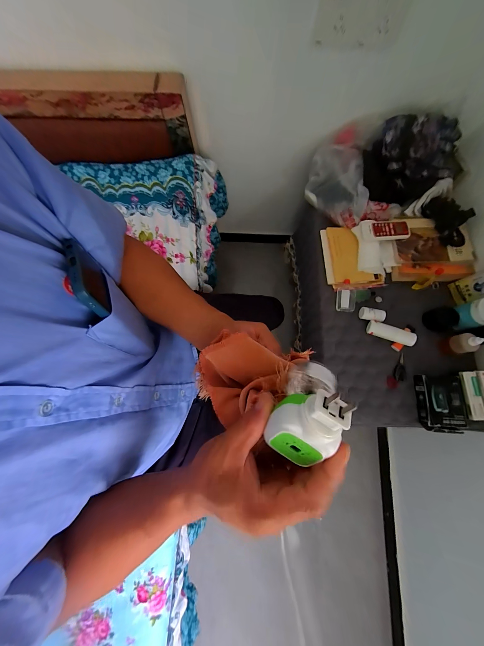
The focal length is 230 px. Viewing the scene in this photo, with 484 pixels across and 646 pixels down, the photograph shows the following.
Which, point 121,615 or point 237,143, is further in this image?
point 237,143

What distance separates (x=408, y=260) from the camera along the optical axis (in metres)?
0.647

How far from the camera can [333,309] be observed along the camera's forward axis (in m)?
0.664

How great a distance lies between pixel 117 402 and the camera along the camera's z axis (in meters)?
0.262

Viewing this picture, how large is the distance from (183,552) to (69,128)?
1261 millimetres

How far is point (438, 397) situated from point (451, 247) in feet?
1.381

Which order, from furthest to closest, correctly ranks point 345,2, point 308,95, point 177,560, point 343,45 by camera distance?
point 308,95
point 177,560
point 343,45
point 345,2

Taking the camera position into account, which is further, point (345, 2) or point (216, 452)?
point (345, 2)

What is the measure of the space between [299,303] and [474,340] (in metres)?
0.553

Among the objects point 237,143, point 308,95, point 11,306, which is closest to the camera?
point 11,306

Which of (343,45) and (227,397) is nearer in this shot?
(227,397)

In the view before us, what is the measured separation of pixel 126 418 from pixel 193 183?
2.210 feet

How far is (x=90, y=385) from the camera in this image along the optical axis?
233 millimetres

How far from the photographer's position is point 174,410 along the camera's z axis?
38.7 cm

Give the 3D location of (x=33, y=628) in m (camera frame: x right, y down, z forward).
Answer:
(-0.169, 0.248, 0.186)

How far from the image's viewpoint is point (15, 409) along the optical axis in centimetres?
16.5

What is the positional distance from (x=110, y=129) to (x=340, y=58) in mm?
633

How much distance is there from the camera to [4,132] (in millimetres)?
169

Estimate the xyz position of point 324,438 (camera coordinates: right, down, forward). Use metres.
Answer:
(0.058, 0.082, 0.163)

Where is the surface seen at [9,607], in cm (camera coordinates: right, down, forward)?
(-18.3, 22.4, 18.1)

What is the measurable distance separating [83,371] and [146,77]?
2.418 ft

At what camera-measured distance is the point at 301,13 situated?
0.449m

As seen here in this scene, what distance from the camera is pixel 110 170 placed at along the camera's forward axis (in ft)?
2.363
